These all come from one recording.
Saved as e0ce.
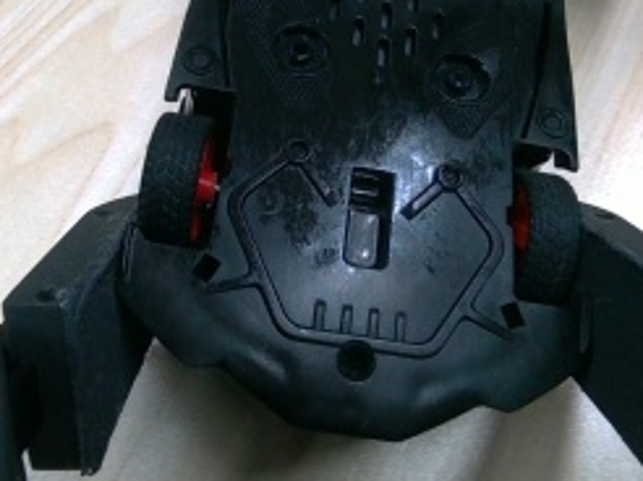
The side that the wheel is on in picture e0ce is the left.
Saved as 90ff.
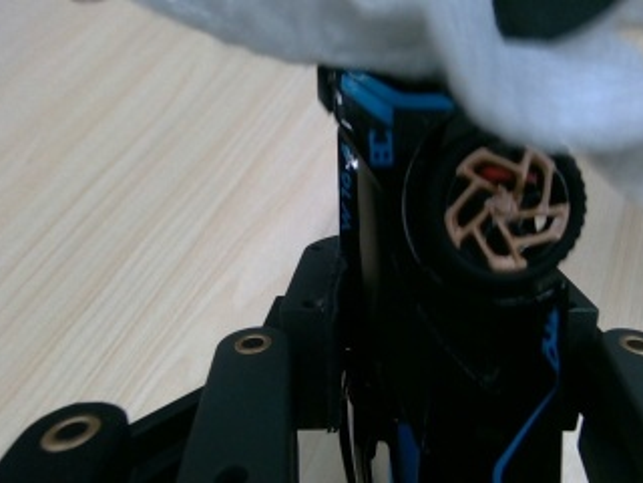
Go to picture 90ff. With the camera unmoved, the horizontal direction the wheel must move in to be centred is left.
